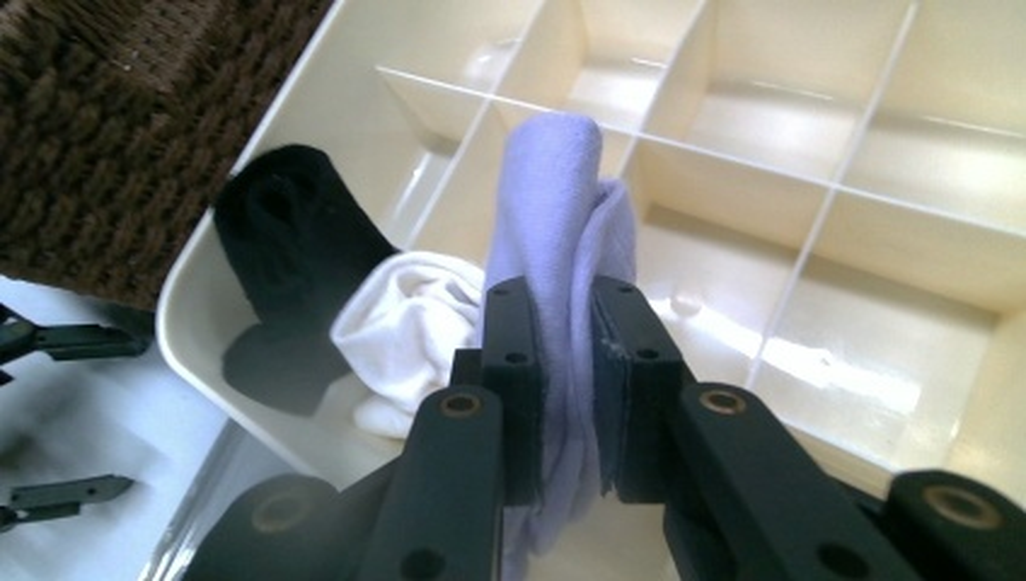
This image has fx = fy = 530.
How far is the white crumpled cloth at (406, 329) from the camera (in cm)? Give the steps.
True span ≈ 4.7 cm
Opposite edges: (365, 384), (460, 259)
Apparent span = √((460 - 365)² + (384 - 259)²) = 157 px
Distance from the camera = focal length × true span / apparent span = 530 × 4.7 / 157 = 15.9 cm
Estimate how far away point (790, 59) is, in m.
0.188
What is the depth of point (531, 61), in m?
0.201
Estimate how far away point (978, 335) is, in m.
0.157
